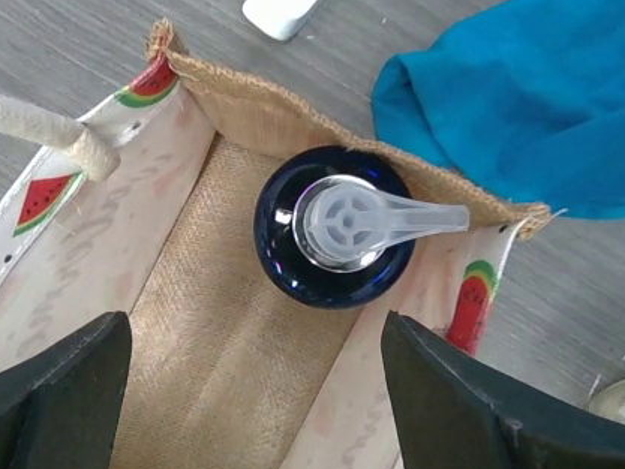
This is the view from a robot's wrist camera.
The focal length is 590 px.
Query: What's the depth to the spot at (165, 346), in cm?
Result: 32.4
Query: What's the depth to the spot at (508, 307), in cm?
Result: 33.4
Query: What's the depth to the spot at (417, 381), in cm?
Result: 12.0
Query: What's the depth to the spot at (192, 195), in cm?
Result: 32.7
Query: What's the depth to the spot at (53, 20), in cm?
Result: 32.9
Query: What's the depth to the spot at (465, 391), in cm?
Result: 9.4
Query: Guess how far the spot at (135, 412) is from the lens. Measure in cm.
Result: 32.1
